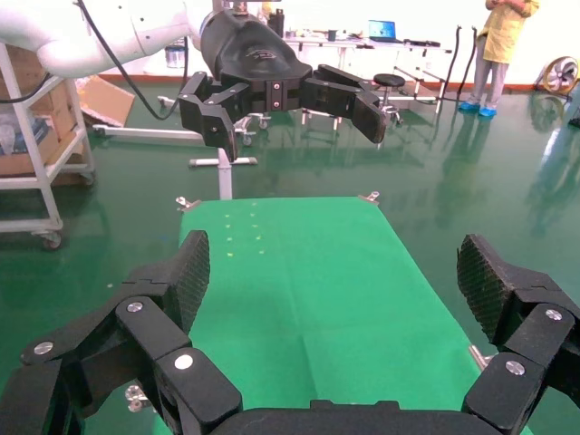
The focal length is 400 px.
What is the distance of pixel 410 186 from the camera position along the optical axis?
2.731 meters

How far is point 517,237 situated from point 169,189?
6.758ft

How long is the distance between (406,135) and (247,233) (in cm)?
287.6

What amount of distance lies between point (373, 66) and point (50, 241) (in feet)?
11.227

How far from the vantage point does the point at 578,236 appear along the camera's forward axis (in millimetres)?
2215

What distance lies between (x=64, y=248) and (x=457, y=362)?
1.833 m

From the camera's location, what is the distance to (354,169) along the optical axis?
2.959 meters

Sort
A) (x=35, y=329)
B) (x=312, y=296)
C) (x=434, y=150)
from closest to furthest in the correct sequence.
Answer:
(x=312, y=296) → (x=35, y=329) → (x=434, y=150)

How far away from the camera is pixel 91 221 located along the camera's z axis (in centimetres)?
210.8

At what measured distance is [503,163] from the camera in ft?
9.986

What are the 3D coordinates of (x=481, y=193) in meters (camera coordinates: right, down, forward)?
(1.318, -0.166, 2.642)

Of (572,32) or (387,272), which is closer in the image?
(387,272)

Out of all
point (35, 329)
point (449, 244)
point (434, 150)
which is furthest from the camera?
point (434, 150)

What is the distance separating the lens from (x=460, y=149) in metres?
3.275

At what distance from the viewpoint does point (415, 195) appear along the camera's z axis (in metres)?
2.633

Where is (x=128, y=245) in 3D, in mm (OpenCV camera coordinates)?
(-771, 132, 1929)

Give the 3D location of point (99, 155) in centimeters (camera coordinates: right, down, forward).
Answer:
(-133.1, -43.5, 283.6)

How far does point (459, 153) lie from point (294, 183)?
1.463 m

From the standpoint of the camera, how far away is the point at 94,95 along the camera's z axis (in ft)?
10.024

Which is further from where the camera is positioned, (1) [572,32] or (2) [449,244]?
(1) [572,32]

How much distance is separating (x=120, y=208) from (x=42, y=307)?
745 millimetres

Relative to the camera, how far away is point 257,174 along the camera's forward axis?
290.2cm
